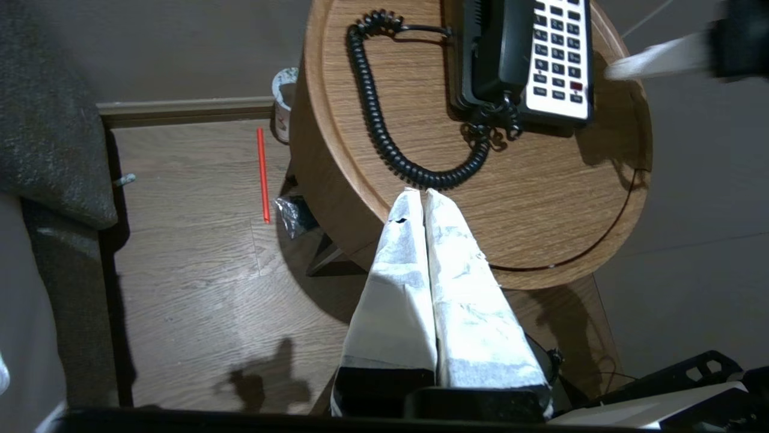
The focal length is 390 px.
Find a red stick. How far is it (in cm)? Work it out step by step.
Pixel: (260, 133)
Endpoints: (259, 127), (267, 223)
Span in the image = √((267 − 259)² + (223 − 127)²) = 96 px
Physical span ≈ 23.7 cm
Distance = focal length × physical span ÷ span in the image = 390 × 23.7 ÷ 96 = 96.3 cm
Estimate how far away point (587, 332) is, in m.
1.083
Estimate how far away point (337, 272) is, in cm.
91.5
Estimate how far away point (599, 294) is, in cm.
111.1
